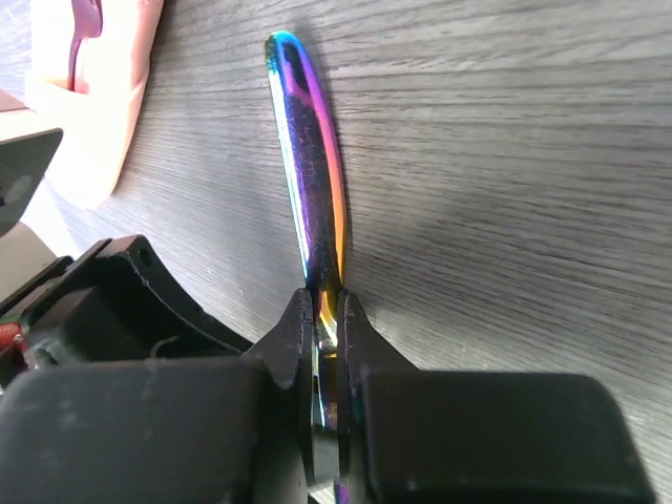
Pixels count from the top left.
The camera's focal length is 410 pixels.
Distance from the fingertips to the slim iridescent utensil seen at <307, 131>: 0.06 m.
